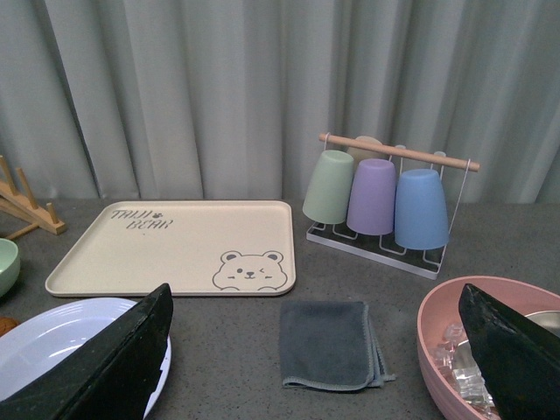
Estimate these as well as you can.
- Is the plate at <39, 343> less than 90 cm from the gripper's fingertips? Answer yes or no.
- Yes
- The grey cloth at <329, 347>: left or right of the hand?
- Confirmed: right.
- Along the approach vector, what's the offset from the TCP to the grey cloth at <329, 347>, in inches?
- It's 8.3 in.
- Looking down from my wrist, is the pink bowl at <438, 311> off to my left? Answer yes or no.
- No
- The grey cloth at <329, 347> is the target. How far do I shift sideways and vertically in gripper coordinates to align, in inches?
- It's 2.0 in to the right and 11.3 in down in the gripper's frame.
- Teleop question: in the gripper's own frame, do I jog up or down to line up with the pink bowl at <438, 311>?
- For pointing at the pink bowl at <438, 311>, the required vertical shift in the gripper's frame is down.
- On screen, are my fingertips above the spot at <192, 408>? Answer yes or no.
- Yes.
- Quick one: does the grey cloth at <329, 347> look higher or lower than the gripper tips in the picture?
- The grey cloth at <329, 347> is lower in the picture.
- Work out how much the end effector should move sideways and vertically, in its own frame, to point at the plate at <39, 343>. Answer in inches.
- Aligning the claw with the plate at <39, 343> in the gripper frame takes 11.6 in to the left and 10.6 in down.
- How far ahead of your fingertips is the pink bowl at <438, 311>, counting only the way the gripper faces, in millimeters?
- Around 216 mm to go.
